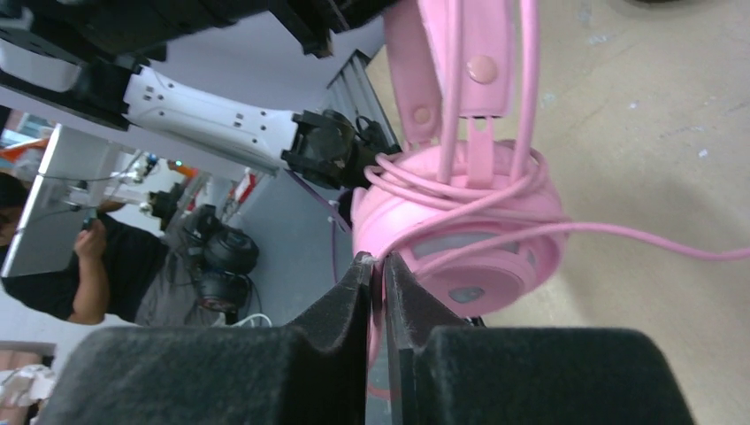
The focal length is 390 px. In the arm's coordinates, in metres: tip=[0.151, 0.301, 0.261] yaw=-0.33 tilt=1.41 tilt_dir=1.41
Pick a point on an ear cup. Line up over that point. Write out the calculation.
Ear cup: pixel (460, 221)
Where the gripper would land: (444, 277)
Error right in the picture ≈ 0.020 m
Error up in the picture ≈ 0.018 m
Picture right, in the arm's axes = (cos(yaw), sin(yaw)) = (cos(-0.33), sin(-0.33)) = (0.946, -0.324)
Picture up, in the arm's axes = (-sin(yaw), cos(yaw)) = (0.324, 0.946)
Move = error right × picture right + error up × picture up = 0.020 × (0.946, -0.324) + 0.018 × (0.324, 0.946) = (0.025, 0.011) m
New position = tip + move = (0.151, 0.301) + (0.025, 0.011) = (0.176, 0.312) m
Distance to move = √(0.025² + 0.011²) = 0.027 m
Lined up before moving (within 0.02 m)? 0.027 ≥ 0.02, so no
